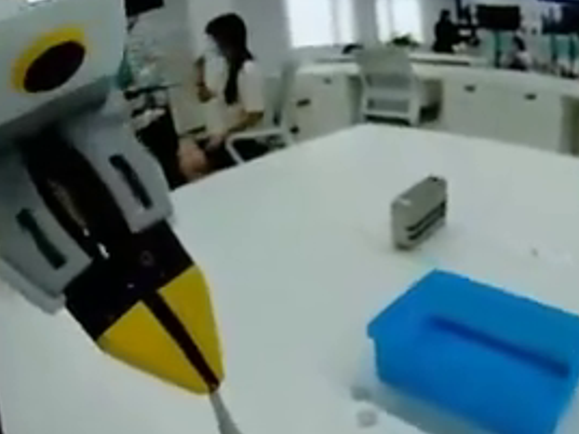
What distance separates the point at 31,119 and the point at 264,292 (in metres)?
0.396

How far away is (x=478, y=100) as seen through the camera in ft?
8.282

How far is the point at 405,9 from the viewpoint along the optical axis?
587.3cm

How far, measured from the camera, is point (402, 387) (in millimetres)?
344

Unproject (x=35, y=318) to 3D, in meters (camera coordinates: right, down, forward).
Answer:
(-0.328, 0.118, 0.513)

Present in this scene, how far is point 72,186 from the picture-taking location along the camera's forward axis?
16.9cm

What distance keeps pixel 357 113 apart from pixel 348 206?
264.6cm

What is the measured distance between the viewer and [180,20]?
4484 mm

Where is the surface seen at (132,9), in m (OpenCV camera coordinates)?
(-0.646, -0.874, 1.682)

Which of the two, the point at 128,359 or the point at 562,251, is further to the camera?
the point at 562,251

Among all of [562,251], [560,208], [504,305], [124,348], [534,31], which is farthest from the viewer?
[534,31]

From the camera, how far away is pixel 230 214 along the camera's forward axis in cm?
74.9

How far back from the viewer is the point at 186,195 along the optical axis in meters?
0.873

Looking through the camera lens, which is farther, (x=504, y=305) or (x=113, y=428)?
(x=504, y=305)

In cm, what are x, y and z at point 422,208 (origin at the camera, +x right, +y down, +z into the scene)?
(16.7, -1.3, 56.4)

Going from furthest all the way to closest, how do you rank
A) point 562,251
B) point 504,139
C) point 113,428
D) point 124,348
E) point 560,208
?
point 504,139 > point 560,208 > point 562,251 > point 113,428 > point 124,348

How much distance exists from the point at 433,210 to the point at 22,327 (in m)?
0.554

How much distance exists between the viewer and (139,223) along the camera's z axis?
16.9cm

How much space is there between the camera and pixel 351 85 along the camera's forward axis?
10.429 ft

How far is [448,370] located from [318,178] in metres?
0.606

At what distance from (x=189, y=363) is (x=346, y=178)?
0.721 m

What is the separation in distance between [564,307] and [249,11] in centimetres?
426.8

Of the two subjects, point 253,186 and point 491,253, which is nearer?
point 491,253
